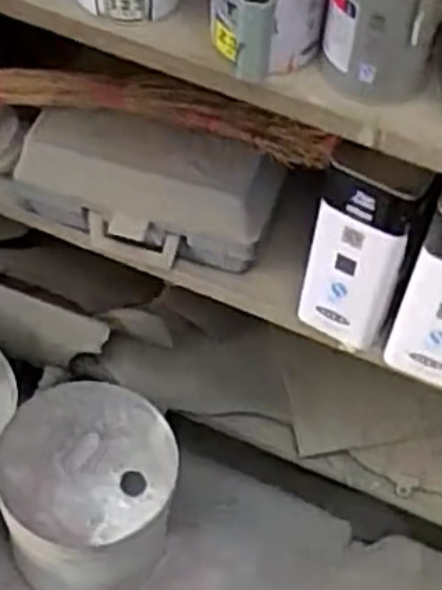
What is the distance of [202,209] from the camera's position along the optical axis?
1.02m

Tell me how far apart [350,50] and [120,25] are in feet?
0.70

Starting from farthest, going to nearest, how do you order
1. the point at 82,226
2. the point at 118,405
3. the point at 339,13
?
the point at 118,405
the point at 82,226
the point at 339,13

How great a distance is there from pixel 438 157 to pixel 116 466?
0.70 meters

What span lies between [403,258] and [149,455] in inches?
21.72

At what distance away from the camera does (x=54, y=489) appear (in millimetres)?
1206

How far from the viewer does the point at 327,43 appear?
760mm

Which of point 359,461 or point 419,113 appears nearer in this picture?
point 419,113

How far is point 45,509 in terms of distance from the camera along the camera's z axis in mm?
1185

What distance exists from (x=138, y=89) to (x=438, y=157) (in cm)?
41.0

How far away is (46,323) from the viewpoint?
136.8cm

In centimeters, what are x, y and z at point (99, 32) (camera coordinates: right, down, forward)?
(-11.1, -24.2, 81.4)

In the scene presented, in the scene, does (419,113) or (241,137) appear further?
(241,137)

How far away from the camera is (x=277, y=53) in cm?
80.3

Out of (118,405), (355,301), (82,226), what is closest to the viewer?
(355,301)

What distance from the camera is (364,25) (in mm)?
723

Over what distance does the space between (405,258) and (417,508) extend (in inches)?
23.70

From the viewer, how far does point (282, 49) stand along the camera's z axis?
79.7cm

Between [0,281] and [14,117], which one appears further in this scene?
[0,281]

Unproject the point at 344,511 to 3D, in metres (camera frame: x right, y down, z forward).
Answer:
(0.232, 0.408, 1.552)

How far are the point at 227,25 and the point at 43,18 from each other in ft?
0.60

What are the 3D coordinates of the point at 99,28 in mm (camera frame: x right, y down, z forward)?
(-111, -245, 811)

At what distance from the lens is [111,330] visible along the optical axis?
1382mm
